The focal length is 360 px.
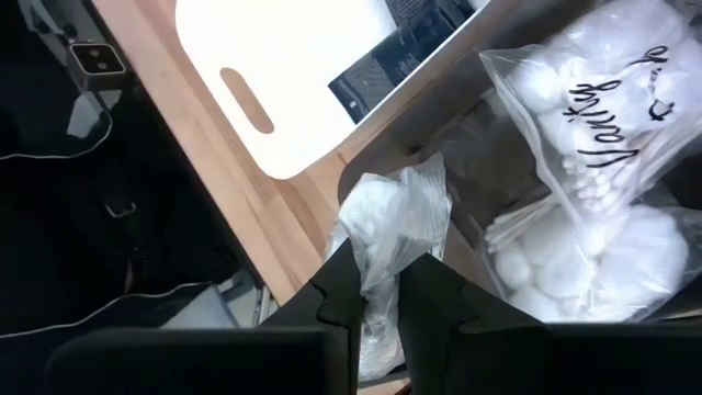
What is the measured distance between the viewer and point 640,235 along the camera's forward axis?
150 mm

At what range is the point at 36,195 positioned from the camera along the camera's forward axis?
2.058ft

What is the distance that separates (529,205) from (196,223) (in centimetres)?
73.2

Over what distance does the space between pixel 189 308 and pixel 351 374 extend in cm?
90.5

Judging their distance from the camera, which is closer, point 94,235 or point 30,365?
point 30,365

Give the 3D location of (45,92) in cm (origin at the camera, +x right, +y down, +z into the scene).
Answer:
(-185.9, -62.8, 216.3)

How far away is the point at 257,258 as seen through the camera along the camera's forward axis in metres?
0.39

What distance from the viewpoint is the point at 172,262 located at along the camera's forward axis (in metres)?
0.75

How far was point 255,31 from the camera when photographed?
0.27 meters

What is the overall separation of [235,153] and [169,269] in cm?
50.5

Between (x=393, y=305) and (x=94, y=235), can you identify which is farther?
(x=94, y=235)

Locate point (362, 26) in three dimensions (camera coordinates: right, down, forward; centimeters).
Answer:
(0.9, -11.5, 24.2)

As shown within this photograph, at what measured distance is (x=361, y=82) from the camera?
0.783 ft

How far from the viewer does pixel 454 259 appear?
0.23 meters

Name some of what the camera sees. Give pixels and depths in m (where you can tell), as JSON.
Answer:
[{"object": "white lumpy packet", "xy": [391, 215]}, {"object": "dark grey tray", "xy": [461, 137], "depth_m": 0.220}]

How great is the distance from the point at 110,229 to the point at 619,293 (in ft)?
2.60

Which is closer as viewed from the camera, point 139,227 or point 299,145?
point 299,145

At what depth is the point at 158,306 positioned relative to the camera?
76.7 centimetres
